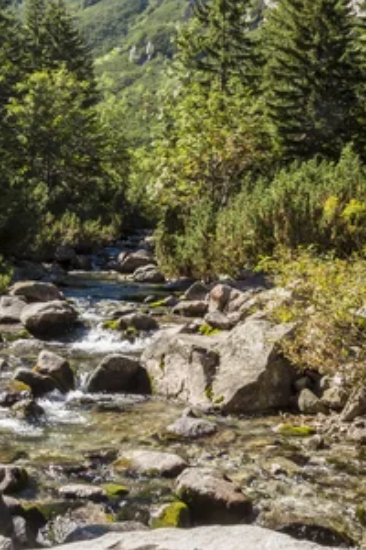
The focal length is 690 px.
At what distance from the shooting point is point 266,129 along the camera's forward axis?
98.1ft

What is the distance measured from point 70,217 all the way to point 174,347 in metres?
18.3

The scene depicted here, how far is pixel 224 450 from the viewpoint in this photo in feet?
31.9

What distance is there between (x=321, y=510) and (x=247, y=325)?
4775 mm

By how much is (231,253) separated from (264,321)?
7.80 meters

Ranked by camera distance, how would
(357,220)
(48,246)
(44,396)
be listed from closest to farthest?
(44,396), (357,220), (48,246)

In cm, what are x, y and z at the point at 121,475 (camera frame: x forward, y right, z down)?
(884, -75, 248)

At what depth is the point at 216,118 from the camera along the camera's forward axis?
2812 centimetres

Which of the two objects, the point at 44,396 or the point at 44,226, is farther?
the point at 44,226

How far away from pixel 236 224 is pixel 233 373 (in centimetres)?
865

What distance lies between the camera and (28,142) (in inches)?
1320

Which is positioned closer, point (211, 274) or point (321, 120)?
point (211, 274)

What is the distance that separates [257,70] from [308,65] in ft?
25.5

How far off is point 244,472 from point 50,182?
2787cm

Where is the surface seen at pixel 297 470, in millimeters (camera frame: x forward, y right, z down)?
(8926, 1466, 2479)

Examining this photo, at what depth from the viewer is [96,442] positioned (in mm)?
10097

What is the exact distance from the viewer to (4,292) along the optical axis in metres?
19.1

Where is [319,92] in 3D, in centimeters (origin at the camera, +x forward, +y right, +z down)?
(3185, 639, -854)

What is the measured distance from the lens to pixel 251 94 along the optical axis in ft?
116

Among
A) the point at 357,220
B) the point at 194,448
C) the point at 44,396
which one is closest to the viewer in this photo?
the point at 194,448

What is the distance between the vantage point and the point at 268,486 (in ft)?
27.8

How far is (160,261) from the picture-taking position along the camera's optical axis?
23277mm
